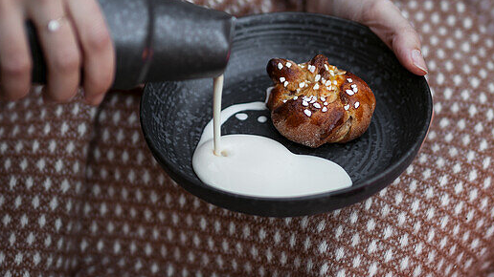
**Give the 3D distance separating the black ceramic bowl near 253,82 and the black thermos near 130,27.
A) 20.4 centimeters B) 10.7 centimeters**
A)

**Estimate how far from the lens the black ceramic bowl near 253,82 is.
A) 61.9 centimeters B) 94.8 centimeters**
B)

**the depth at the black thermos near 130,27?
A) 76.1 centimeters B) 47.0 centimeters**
A)

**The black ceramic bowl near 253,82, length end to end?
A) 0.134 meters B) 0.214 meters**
B)

